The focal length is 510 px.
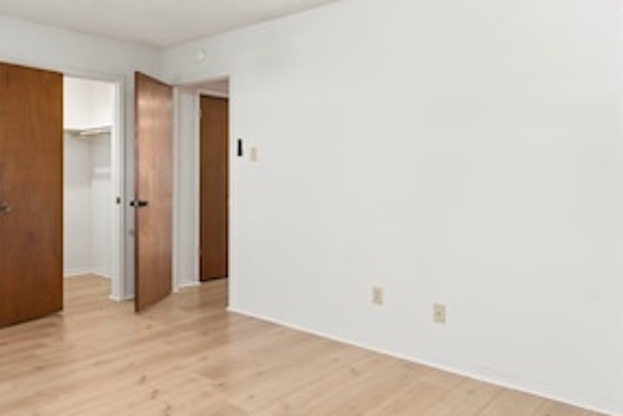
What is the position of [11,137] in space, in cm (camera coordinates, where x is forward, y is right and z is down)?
(360, -239, -56)

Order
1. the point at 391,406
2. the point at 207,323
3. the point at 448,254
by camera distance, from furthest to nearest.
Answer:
the point at 207,323, the point at 448,254, the point at 391,406

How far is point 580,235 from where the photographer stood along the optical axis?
306 centimetres

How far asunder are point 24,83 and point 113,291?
6.97 ft

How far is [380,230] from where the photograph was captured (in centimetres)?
368

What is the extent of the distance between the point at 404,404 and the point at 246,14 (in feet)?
9.58

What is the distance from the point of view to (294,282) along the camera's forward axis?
13.5 feet

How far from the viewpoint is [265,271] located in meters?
4.28

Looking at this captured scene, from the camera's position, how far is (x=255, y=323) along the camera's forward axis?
416cm

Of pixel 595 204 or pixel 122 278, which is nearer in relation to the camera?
pixel 595 204

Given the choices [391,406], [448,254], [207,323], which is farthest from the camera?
[207,323]

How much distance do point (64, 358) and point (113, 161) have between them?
205 centimetres

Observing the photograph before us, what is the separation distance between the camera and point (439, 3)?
335cm

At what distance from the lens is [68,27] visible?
13.0 ft

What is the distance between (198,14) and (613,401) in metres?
3.51

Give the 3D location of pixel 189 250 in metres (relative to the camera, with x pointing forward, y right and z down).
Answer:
(5.28, -1.34, 0.43)

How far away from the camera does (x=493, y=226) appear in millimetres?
3292

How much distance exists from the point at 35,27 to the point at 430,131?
3218 millimetres

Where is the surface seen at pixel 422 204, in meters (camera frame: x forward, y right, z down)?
(3.50, 0.64, -0.04)

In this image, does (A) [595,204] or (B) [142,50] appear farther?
(B) [142,50]

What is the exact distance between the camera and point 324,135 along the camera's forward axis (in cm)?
387

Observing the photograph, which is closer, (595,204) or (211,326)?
(595,204)

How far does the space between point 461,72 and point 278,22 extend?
1540 mm
